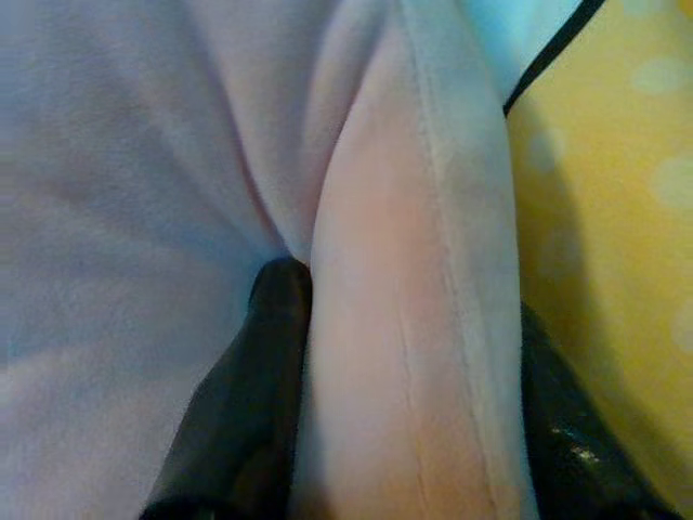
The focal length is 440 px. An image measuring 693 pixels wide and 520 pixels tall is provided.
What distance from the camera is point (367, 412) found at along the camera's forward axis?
2.35 inches

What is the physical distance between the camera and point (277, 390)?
2.48 inches

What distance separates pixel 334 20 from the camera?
0.225 ft

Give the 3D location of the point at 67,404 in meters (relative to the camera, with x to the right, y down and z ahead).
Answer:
(-0.052, 0.028, 0.083)

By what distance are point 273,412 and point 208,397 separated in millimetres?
10

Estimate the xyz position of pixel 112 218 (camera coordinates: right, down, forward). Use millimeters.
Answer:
(-45, -8, 85)

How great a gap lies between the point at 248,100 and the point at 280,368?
0.153ft

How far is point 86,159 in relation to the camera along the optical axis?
0.080 meters

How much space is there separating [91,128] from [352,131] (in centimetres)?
4.7

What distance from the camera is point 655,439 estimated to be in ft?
0.253

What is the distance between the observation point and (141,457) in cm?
8.3

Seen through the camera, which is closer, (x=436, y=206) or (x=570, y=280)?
(x=436, y=206)

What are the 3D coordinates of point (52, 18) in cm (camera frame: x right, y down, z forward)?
(-4.8, -3.9, 7.1)

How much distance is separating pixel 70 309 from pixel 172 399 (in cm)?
2.6

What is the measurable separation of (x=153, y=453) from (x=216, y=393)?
3.3 cm

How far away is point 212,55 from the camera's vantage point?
2.97 inches

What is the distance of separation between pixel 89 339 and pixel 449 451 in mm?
70

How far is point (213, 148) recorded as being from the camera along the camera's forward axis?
0.083 meters

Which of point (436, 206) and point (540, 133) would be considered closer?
point (436, 206)

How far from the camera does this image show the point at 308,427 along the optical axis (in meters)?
0.066
